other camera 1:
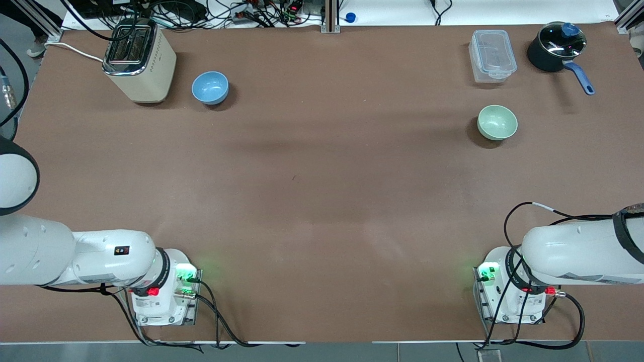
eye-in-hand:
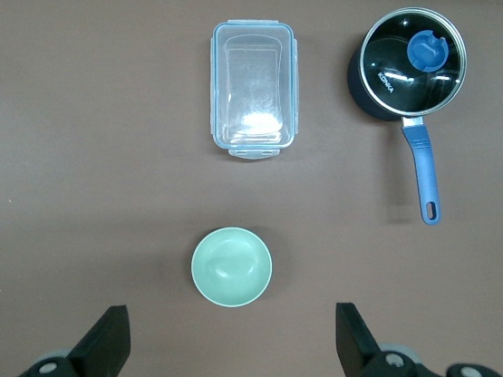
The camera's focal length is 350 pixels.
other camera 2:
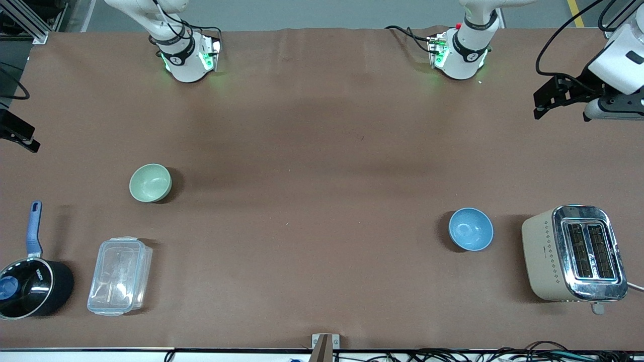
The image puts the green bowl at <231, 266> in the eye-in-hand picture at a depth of 24.4 in.
